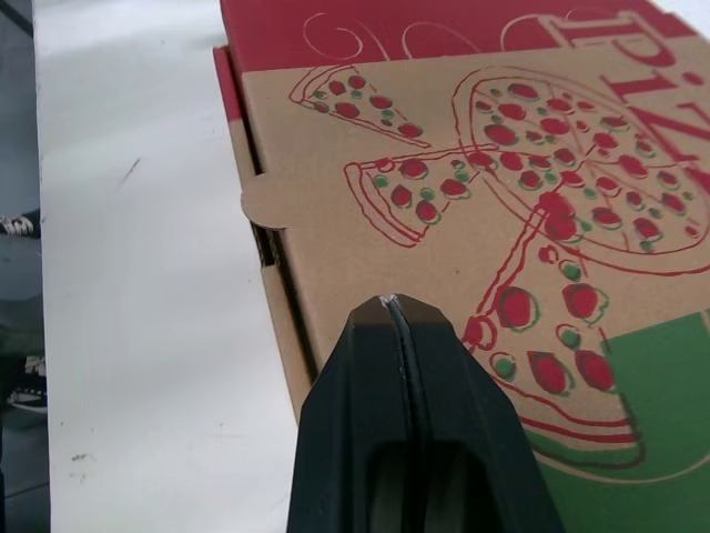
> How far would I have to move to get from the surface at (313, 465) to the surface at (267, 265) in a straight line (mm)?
73
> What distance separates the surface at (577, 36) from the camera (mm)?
177
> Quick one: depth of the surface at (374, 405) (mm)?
63
